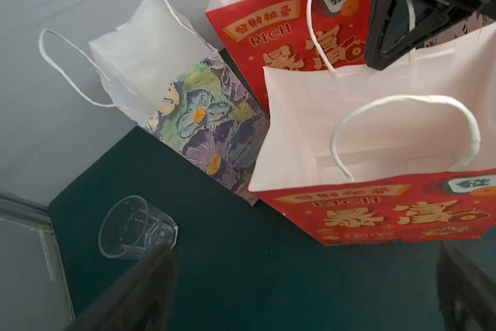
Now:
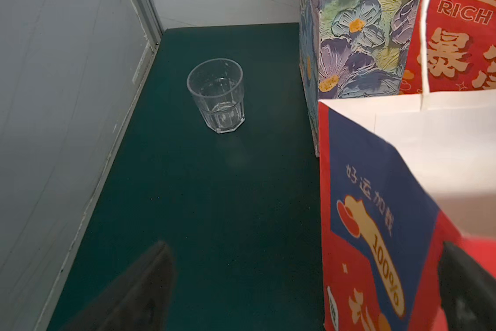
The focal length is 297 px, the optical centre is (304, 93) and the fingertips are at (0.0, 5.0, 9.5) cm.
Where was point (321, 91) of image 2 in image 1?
[213, 174]
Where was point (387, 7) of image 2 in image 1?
[211, 87]
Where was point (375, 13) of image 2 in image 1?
[206, 96]
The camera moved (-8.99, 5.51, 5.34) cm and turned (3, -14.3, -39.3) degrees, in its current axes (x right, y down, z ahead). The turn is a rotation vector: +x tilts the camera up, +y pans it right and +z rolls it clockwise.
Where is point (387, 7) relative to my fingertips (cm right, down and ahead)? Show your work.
Match in image 1: (211, 87)
Lens distortion: small
Corrected for the turn = (211, 87) rotated by (-3, 14.3, 39.3) degrees = (301, 70)
Disparity in x = 301 - 387 = -86 px
Pixels from centre = 301 - 304 = -3 px
Depth = (focal length · move right - pixels from centre · move ahead) / disparity = (297 · (-8.99) - (-3) · 5.34) / (-86) = (-2670.03 - (-16.02)) / (-86) = -2654.01 / (-86) = 30.9 cm
Right of the camera ≈ 8.6 cm
Down from the camera ≈ -8.3 cm
Offset = (right, down, depth) - fingertips = (8.6, -8.3, 30.9) - (0.0, 5.0, 9.5) = (8.6, -13.3, 21.4) cm
Is that point where the fingertips would close? no
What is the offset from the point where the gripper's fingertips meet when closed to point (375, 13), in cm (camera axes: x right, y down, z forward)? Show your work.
Match in image 1: (206, 96)
Lens distortion: small
Corrected for the turn = (206, 96) rotated by (-3, 14.3, 39.3) degrees = (292, 74)
Disparity in x = 292 - 375 = -83 px
Pixels from centre = 292 - 304 = -12 px
Depth = (focal length · move right - pixels from centre · move ahead) / disparity = (297 · (-8.99) - (-12) · 5.34) / (-83) = (-2670.03 - (-64.08)) / (-83) = -2605.95 / (-83) = 31.4 cm
Right of the camera ≈ 7.5 cm
Down from the camera ≈ -7.9 cm
Offset = (right, down, depth) - fingertips = (7.5, -7.9, 31.4) - (0.0, 5.0, 9.5) = (7.5, -12.9, 21.9) cm
Is that point where the fingertips would close? no
